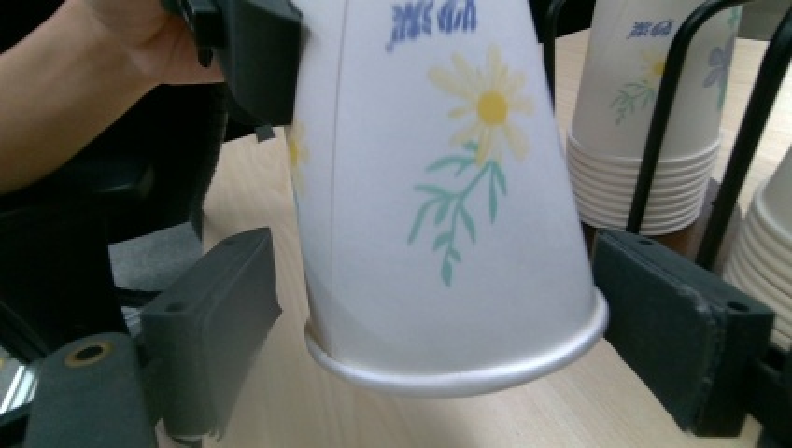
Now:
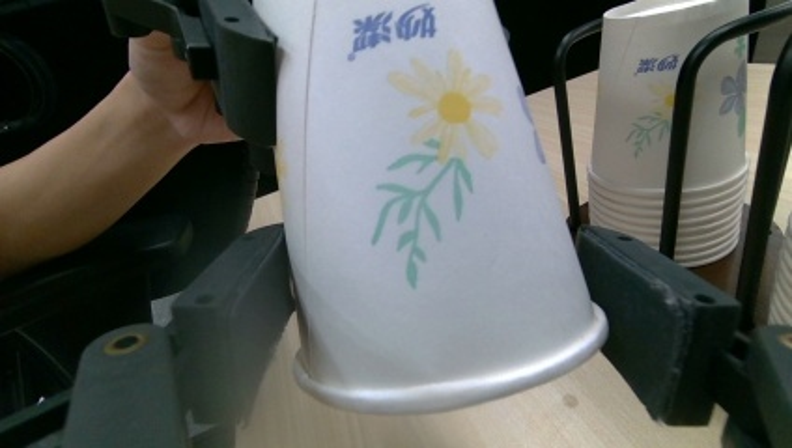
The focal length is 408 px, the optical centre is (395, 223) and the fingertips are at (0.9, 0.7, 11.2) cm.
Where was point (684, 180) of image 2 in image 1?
[661, 151]
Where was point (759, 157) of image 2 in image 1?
[738, 132]
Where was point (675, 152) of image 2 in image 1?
[657, 122]
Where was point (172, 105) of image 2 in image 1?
[133, 39]
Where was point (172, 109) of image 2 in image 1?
[133, 43]
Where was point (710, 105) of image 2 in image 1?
[696, 76]
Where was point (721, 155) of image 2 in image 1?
[699, 128]
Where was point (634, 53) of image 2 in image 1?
[630, 14]
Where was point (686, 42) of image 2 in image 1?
[684, 7]
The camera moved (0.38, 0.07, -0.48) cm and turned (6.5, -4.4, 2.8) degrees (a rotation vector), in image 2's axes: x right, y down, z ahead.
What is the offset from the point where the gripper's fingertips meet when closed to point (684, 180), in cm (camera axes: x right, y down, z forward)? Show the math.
In image 1: (661, 151)
Lens distortion: small
With the camera's turn undone = (661, 151) rotated by (-6.5, 4.4, -2.8) degrees = (700, 181)
Disparity in x = 700 - 684 = 16 px
Pixels from centre = 700 - 395 = 305 px
Depth = (focal length × move right - pixels from centre × move ahead) / disparity = (408 × 0.38 - 305 × (-0.48)) / 16 = (155.04 - (-146.4)) / 16 = 301.44 / 16 = 18.8 cm
Right of the camera ≈ 13.5 cm
Down from the camera ≈ -2.0 cm
Offset = (right, down, depth) - fingertips = (13.5, -2.0, 18.8) - (0.9, 0.7, 11.2) = (12.6, -2.7, 7.6) cm
Is that point where the fingertips would close? no
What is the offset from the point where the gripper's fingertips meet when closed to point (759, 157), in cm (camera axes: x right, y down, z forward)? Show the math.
In image 1: (738, 132)
Lens distortion: small
With the camera's turn undone = (738, 132) rotated by (-6.5, 4.4, -2.8) degrees = (783, 157)
Disparity in x = 783 - 759 = 24 px
Pixels from centre = 783 - 395 = 388 px
Depth = (focal length × move right - pixels from centre × move ahead) / disparity = (408 × 0.38 - 388 × (-0.48)) / 24 = (155.04 - (-186.24)) / 24 = 341.28 / 24 = 14.2 cm
Right of the camera = (x - centre x) × depth / focal length = (759 - 395) × 14.2 / 408 = 12.7 cm
Down from the camera = (y - centre y) × depth / focal length = (157 - 223) × 14.2 / 408 = -2.3 cm
Offset = (right, down, depth) - fingertips = (12.7, -2.3, 14.2) - (0.9, 0.7, 11.2) = (11.8, -3.0, 3.0) cm
Is that point where the fingertips would close? no
